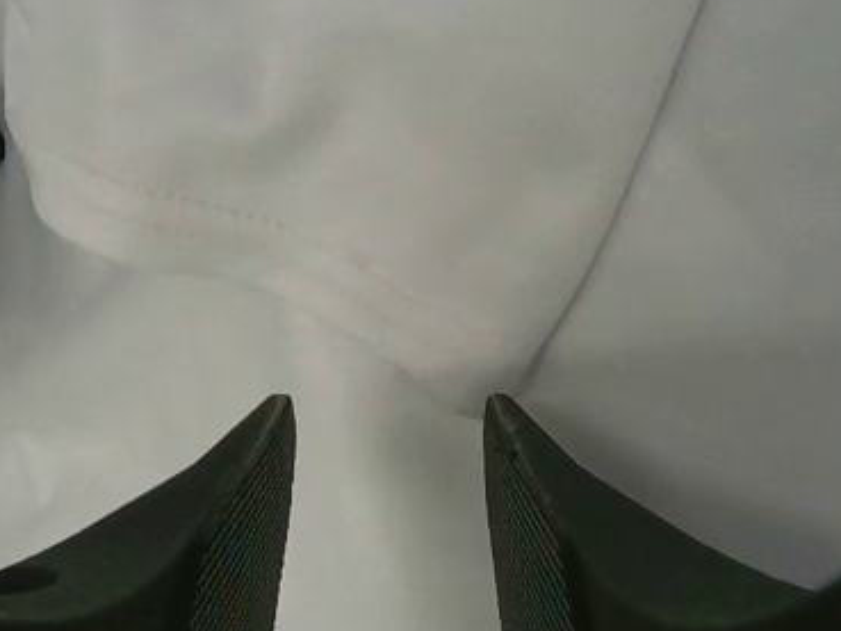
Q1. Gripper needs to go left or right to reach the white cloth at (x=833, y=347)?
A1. Right.

